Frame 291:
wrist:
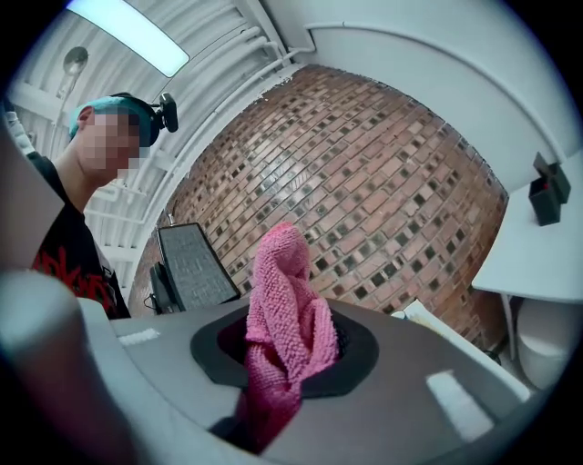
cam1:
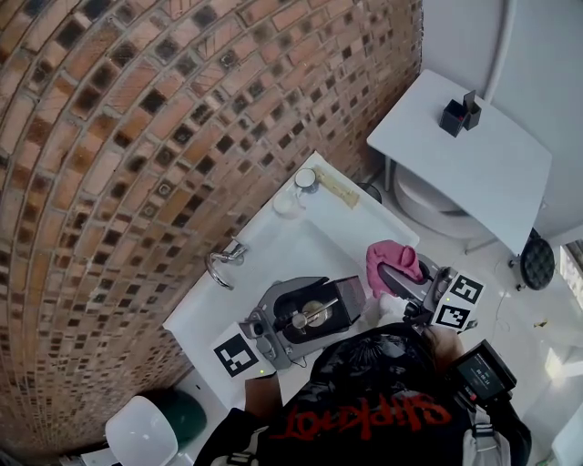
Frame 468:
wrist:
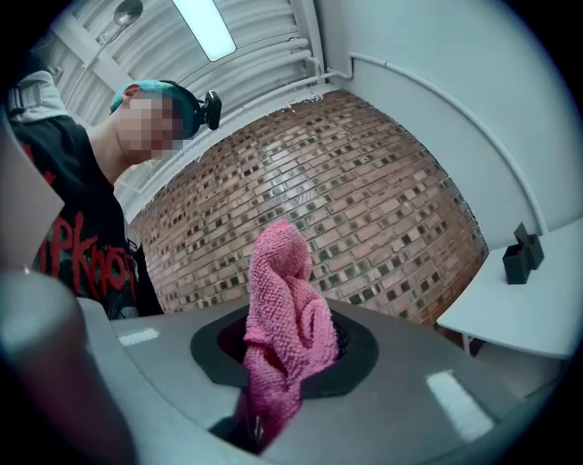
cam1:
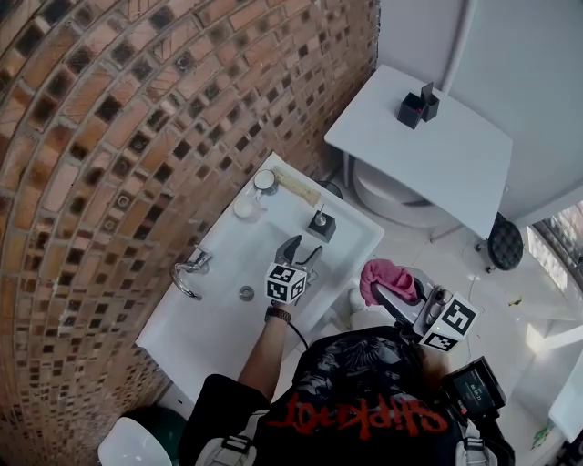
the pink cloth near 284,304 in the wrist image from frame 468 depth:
7 centimeters
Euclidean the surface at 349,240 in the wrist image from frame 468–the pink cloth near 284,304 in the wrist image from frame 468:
61 centimeters
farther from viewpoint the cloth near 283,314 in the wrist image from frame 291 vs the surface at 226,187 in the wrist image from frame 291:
The surface at 226,187 in the wrist image from frame 291
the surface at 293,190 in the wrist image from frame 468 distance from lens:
75 centimeters
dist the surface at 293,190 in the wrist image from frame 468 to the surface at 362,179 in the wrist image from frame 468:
38 centimeters
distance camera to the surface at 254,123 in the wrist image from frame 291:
85 centimeters
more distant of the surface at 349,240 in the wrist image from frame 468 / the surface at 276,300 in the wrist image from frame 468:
The surface at 349,240 in the wrist image from frame 468
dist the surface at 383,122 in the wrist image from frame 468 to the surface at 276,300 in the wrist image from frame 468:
127 centimeters
